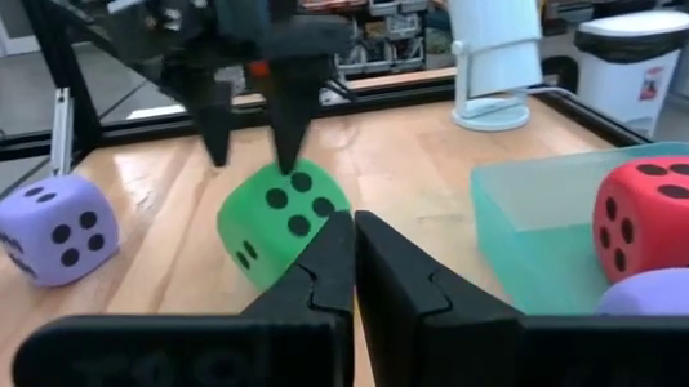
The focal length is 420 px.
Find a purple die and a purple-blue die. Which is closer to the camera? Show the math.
Purple die: at (679, 290), depth ~ 18.9 cm
Purple-blue die: at (54, 219), depth ~ 36.5 cm
Comparison: 18.9 < 36.5
Closer: purple die
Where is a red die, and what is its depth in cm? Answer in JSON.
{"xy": [657, 217], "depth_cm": 24.8}
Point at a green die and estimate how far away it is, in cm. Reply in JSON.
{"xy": [278, 208], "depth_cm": 30.7}
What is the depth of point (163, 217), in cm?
48.0
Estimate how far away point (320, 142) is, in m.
0.606
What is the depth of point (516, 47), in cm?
50.9
